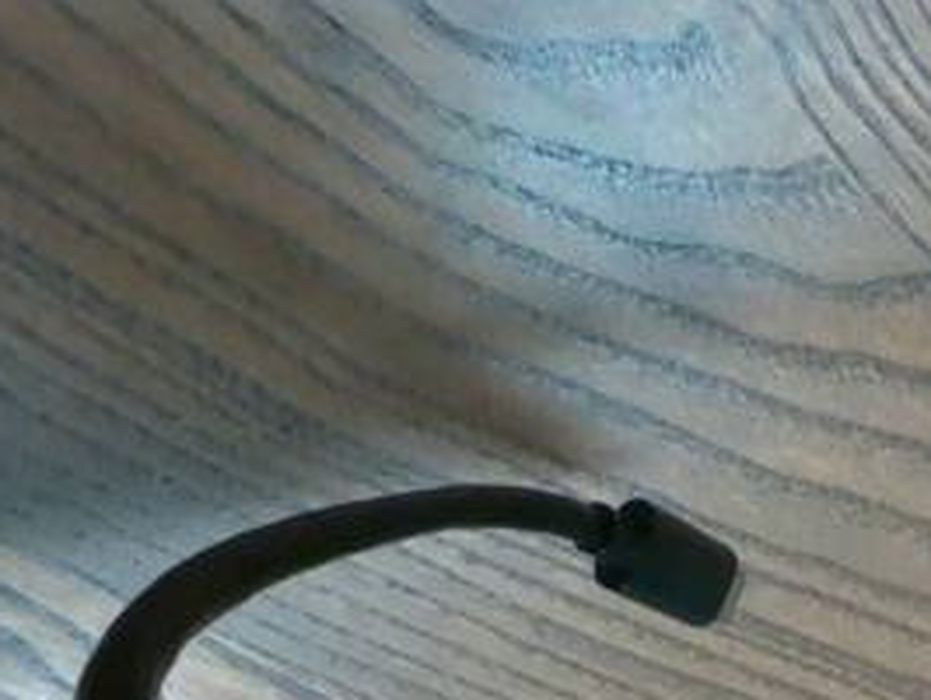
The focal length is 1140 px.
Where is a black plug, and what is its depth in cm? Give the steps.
Position in the image: (666, 565)
Endpoints: (651, 608), (689, 525)
Span in the image = √((689 − 651)² + (608 − 525)²) = 91 px
Physical span ≈ 1.7 cm
Depth = focal length × physical span ÷ span in the image = 1140 × 1.7 ÷ 91 = 21.3 cm
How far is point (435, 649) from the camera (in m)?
0.196
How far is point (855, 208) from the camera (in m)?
0.187
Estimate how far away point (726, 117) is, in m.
0.174
